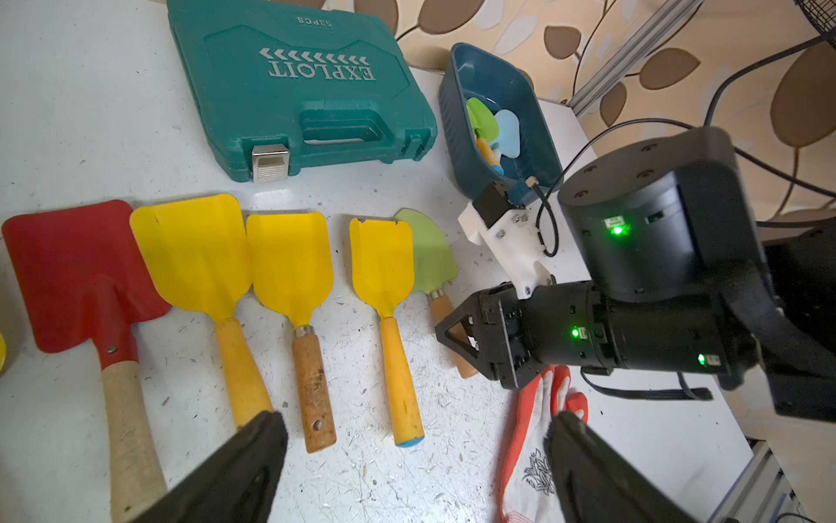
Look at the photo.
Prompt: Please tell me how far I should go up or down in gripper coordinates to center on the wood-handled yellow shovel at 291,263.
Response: It's 0.035 metres down in the gripper's frame.

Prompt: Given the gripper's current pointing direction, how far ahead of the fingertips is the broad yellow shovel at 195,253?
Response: Roughly 0.154 metres.

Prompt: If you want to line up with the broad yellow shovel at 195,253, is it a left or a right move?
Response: Left!

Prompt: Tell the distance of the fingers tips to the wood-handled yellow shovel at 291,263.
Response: That's about 0.214 metres.

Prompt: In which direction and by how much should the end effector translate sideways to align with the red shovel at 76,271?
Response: Roughly 0.240 metres to the left.

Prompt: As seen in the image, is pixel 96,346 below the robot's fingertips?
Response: No.

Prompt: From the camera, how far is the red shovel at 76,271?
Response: I'd estimate 0.206 metres.

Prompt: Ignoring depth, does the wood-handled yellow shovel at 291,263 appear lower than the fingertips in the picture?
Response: No.

